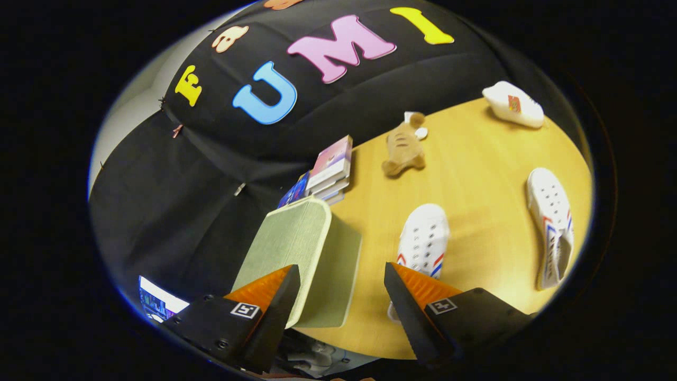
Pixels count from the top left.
The image puts the brown plush toy seen at [404, 148] at a depth of 427 mm.
The z-distance from the camera to the wooden table seen at [476, 174] is 296 mm.
From the camera's viewpoint, the closer of the surface at [222, 227] and the surface at [223, 120] is the surface at [223, 120].
For the surface at [335, 261] versus the surface at [246, 123], the deeper object is the surface at [246, 123].
Of the surface at [361, 279] and the surface at [426, 312], the camera is closer to the surface at [426, 312].
Relative to the camera, the surface at [246, 138] sits at a depth of 850 mm.
The vector from the surface at [222, 227] to the wooden table seen at [476, 174] has a length of 1231 mm.
Measured point to point, the brown plush toy seen at [404, 148] and the surface at [335, 261] are 360 mm apart.
